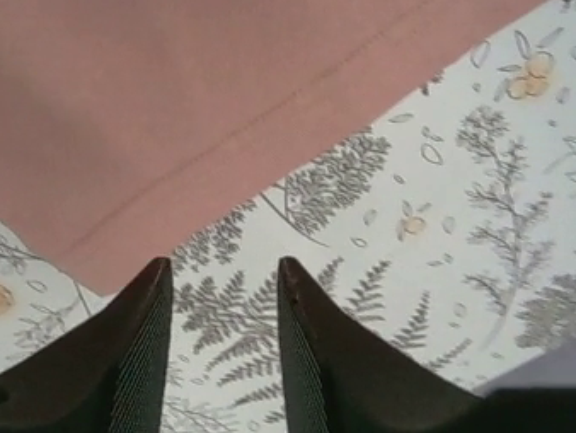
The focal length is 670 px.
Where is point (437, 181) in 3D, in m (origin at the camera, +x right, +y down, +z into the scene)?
(0.053, -0.013, 0.247)

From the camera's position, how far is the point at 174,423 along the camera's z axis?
12.04 inches

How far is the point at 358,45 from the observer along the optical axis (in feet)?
0.67

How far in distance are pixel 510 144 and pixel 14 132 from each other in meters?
0.17

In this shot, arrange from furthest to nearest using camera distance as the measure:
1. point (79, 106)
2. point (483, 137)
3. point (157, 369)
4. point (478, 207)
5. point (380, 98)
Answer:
point (478, 207)
point (483, 137)
point (380, 98)
point (79, 106)
point (157, 369)

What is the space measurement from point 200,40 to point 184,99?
2.0 cm

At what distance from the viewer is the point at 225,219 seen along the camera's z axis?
236 millimetres

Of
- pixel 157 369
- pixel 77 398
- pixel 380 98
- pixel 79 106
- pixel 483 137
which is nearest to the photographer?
pixel 77 398

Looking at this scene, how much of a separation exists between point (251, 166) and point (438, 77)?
0.220ft

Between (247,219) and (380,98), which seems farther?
(247,219)

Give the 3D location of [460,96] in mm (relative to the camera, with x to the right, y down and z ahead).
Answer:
(57, -40, 225)

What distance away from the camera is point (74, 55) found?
0.609 feet

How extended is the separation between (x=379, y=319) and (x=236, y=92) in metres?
0.13

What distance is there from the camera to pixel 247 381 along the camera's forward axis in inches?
11.69

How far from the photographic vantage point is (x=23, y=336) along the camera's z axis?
0.824 feet

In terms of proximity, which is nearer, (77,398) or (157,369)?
(77,398)

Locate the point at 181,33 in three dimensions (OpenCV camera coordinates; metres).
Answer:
(-0.031, -0.053, 0.189)

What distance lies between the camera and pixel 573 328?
32.3 cm

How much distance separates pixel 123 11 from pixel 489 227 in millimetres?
163

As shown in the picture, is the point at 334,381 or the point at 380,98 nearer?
the point at 334,381

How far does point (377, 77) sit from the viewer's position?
0.21 meters

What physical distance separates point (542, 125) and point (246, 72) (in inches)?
4.32

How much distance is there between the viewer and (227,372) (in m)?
0.29
